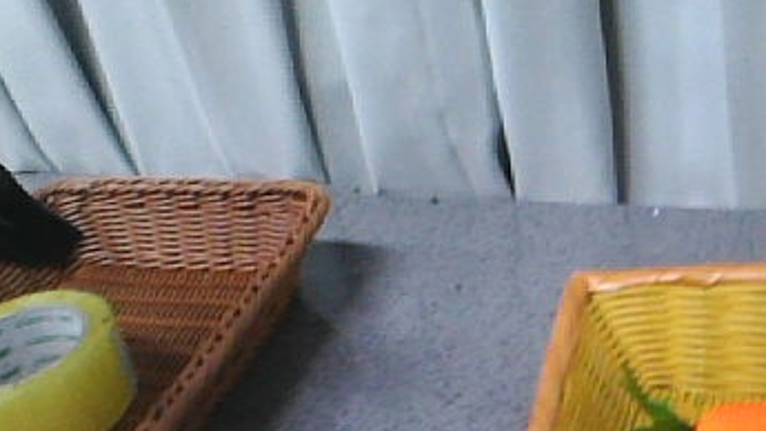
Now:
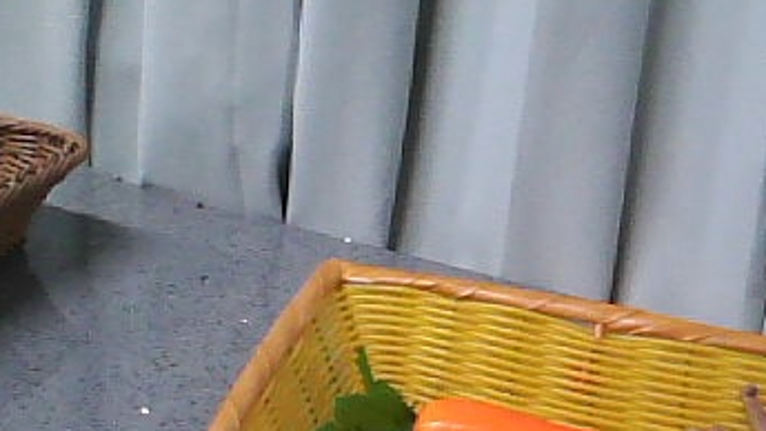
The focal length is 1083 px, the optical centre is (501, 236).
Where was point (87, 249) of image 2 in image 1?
[352, 282]
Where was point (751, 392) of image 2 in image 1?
out of view
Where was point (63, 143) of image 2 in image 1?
[306, 197]
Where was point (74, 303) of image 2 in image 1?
[357, 346]
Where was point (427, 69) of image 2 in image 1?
[616, 26]
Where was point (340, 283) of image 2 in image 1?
[589, 295]
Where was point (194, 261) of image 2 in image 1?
[446, 269]
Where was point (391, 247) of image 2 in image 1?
[623, 200]
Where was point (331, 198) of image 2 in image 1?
[554, 169]
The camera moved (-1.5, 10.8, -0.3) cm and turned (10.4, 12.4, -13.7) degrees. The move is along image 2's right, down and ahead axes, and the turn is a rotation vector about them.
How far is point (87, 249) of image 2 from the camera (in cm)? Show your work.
In image 1: (352, 282)
Lens distortion: small
Corrected for the turn = (352, 282) rotated by (-10.4, -12.4, 13.7) degrees = (65, 420)
Disparity in y = 420 - 249 = 171 px
Pixels from centre = 420 - 236 = 184 px
Depth = (focal length * move down - pixels from centre * move ahead) / disparity = (1083 * 10.8 - 184 * (-0.3)) / 171 = (11696.4 - (-55.2)) / 171 = 11751.6 / 171 = 68.7 cm
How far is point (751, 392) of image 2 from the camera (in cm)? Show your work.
In image 1: out of view, so can't triangulate
Estimated depth: about 55.9 cm
